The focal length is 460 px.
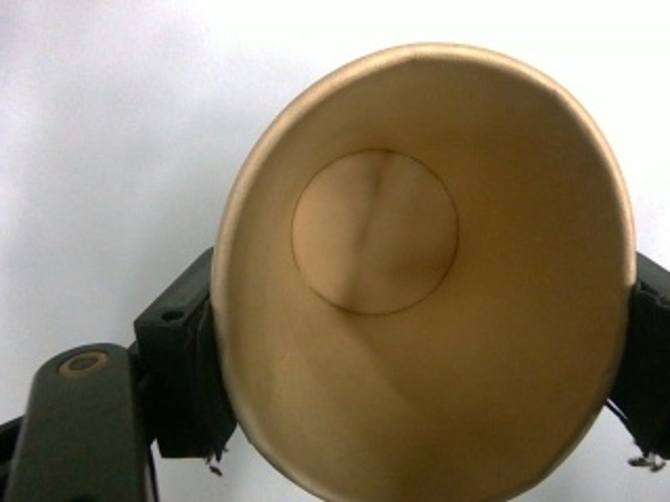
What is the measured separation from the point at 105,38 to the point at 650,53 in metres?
0.202

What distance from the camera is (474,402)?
86mm

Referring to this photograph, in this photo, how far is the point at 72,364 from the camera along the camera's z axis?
2.70 inches

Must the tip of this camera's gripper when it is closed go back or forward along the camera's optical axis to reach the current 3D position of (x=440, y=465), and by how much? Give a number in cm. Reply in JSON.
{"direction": "back", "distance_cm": 3.6}

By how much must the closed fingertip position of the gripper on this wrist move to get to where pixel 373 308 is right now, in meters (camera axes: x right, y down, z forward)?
(-0.007, 0.010, 0.030)

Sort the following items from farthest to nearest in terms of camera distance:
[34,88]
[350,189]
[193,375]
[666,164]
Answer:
[666,164] > [34,88] > [350,189] > [193,375]

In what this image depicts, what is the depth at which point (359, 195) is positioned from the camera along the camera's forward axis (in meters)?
0.123

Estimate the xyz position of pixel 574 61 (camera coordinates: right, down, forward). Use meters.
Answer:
(0.094, -0.074, 0.169)

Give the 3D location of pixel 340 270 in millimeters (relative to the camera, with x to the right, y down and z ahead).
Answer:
(2, 6, 138)

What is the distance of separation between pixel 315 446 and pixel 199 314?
0.093ft

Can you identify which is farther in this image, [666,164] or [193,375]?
[666,164]

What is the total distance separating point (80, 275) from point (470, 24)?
0.165 meters

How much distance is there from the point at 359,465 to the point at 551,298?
0.045 m

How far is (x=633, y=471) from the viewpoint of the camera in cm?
19.5

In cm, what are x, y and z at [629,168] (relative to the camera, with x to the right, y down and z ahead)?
(12.1, -3.4, 17.6)

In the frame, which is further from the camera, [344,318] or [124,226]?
[124,226]

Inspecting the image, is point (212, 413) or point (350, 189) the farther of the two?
point (350, 189)

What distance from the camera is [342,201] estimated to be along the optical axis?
0.125 m

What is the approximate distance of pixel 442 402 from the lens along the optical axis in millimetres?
91

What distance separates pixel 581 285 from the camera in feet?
0.240

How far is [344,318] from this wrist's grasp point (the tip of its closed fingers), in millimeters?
31

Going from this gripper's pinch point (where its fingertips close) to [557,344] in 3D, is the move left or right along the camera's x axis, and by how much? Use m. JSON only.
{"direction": "right", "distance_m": 0.020}

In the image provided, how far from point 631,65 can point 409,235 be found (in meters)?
0.126

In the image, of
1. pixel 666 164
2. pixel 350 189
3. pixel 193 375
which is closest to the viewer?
pixel 193 375

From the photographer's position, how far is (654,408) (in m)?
0.066

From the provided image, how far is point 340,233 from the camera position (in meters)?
0.132

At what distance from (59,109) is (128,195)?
0.034 m
